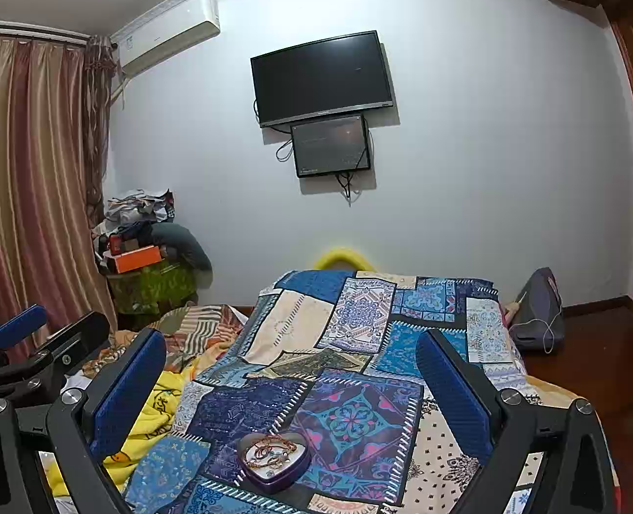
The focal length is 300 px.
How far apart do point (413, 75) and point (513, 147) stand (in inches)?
26.12

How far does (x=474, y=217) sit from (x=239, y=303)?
61.35 inches

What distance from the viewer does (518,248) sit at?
1.446m

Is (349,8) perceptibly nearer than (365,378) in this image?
No

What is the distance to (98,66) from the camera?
1584 millimetres

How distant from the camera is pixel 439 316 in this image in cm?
82.2

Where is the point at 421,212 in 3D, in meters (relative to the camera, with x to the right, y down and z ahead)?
(0.566, -0.232, 1.551)

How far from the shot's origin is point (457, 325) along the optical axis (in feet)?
2.567

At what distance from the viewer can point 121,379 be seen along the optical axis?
7.8 cm

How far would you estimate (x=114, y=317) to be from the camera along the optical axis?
1.677m

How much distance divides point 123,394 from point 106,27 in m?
2.836

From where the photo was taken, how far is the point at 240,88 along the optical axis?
1595 millimetres

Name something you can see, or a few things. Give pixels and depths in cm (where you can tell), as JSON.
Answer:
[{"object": "bag", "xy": [538, 311], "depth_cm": 124.5}, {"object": "yellow blanket", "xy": [151, 405]}]

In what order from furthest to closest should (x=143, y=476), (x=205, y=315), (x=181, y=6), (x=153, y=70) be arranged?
(x=153, y=70) > (x=181, y=6) > (x=205, y=315) > (x=143, y=476)

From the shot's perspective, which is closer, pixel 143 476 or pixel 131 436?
pixel 143 476

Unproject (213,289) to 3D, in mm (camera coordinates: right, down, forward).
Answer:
(-708, 232, 2016)

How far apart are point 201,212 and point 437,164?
1474mm

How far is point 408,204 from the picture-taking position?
1558 mm
